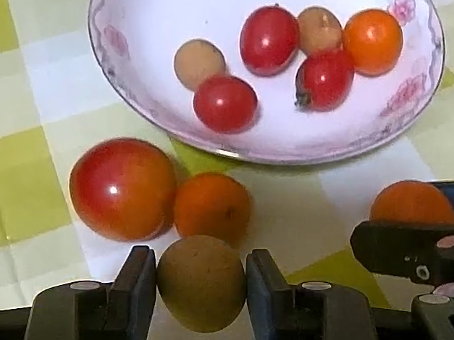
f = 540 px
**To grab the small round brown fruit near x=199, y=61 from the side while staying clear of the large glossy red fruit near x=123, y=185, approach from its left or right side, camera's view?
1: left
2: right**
2

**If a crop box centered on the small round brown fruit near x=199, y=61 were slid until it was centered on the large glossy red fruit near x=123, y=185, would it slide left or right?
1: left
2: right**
1

